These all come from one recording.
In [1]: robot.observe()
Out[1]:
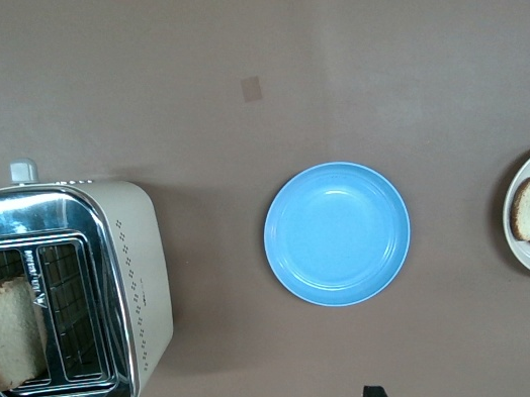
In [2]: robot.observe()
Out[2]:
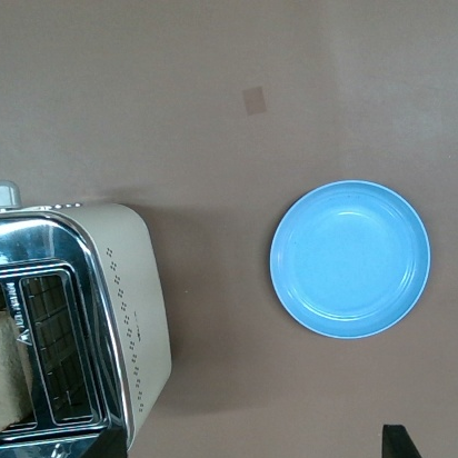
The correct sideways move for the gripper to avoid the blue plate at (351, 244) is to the left.
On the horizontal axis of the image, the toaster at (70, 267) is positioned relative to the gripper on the left.
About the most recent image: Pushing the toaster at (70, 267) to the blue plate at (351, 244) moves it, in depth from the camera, farther
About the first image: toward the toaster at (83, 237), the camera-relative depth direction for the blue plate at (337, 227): closer
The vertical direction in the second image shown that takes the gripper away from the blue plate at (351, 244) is down.
